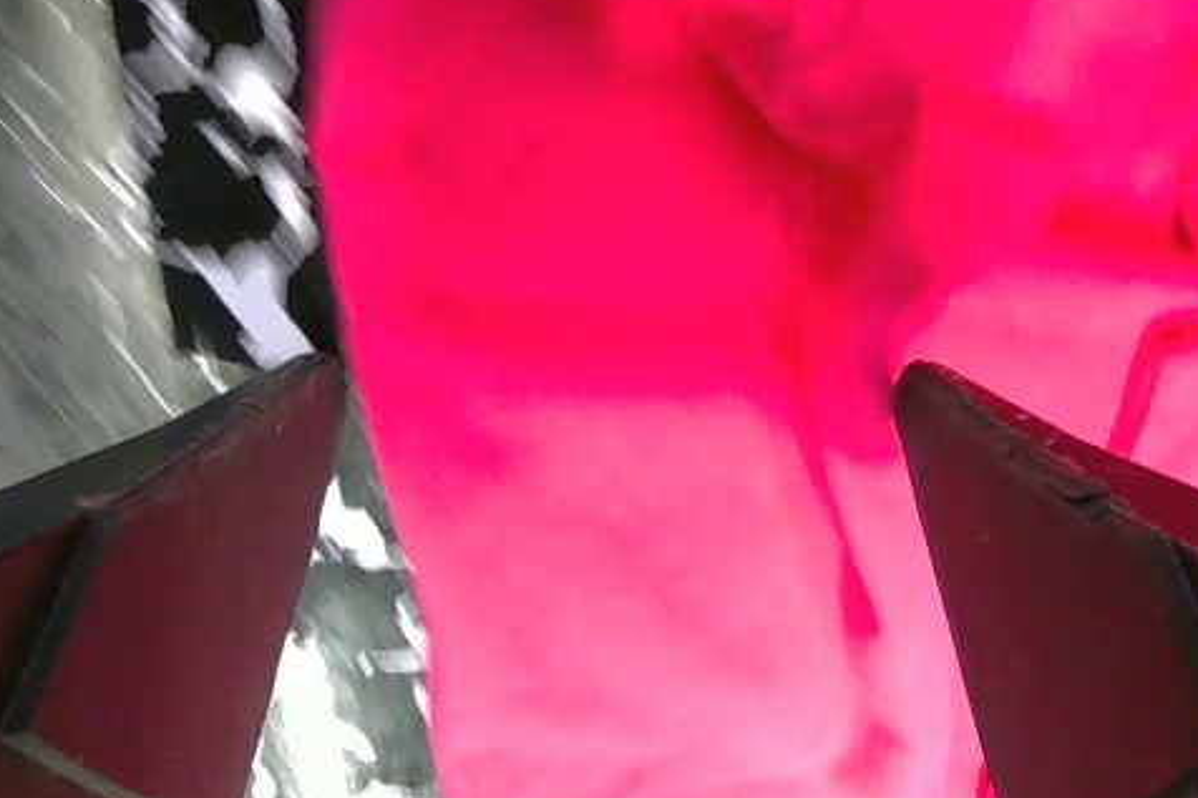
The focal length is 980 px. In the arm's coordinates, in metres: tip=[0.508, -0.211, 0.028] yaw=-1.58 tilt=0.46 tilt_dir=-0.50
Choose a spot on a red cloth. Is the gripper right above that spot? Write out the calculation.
Red cloth: at (814, 16)
Where the gripper would land: (616, 377)
Error right in the picture ≈ 0.026 m
Error up in the picture ≈ 0.054 m
Picture right, in the arm's axes = (cos(yaw), sin(yaw)) = (cos(-1.58), sin(-1.58)) = (-0.009, -1.000)
Picture up, in the arm's axes = (-sin(yaw), cos(yaw)) = (1.000, -0.009)
Move = error right · picture right + error up · picture up = 0.026 · (-0.009, -1.000) + 0.054 · (1.000, -0.009) = (0.054, -0.026) m
New position = tip + move = (0.508, -0.211) + (0.054, -0.026) = (0.562, -0.237) m
Length of the move = √(0.054² + (-0.026)²) = 0.060 m
Lined up (within 0.02 m)? 0.060 ≥ 0.02, so no
